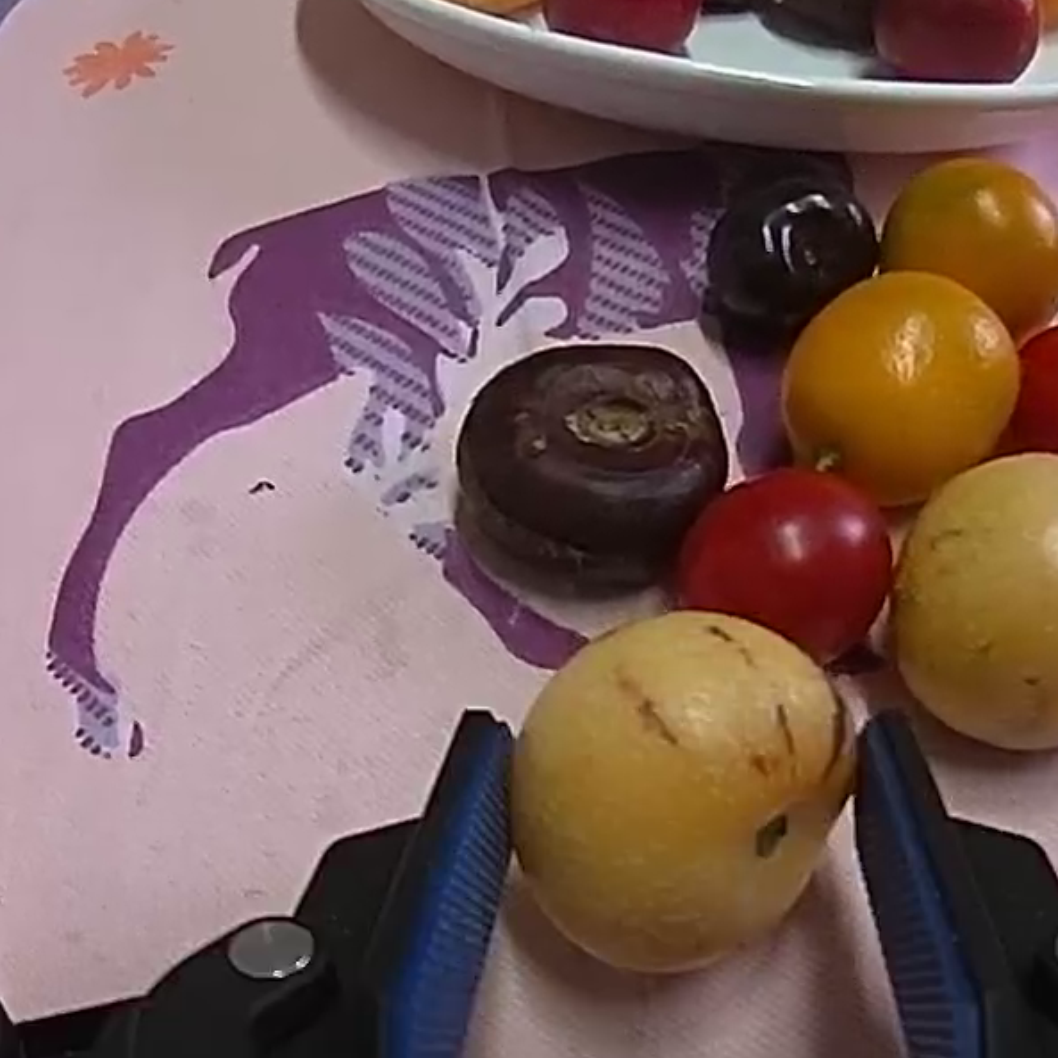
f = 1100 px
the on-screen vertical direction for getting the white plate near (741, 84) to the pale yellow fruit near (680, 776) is down
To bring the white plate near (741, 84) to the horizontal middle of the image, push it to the left.
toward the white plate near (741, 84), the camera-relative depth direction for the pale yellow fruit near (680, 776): farther
